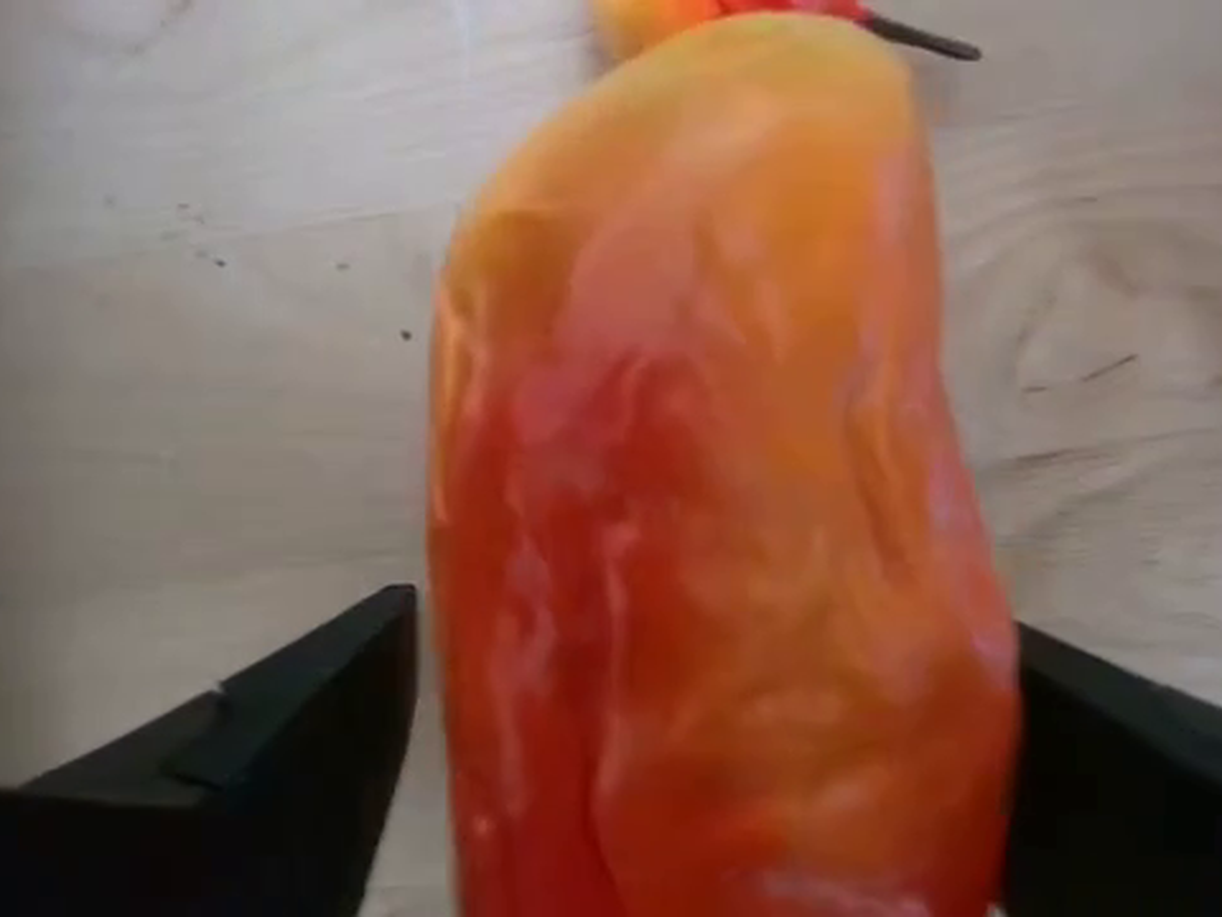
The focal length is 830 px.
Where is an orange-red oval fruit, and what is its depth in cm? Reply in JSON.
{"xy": [724, 513], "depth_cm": 7.3}
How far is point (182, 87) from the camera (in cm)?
12.0
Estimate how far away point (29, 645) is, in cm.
12.0
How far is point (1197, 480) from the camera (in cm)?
11.3
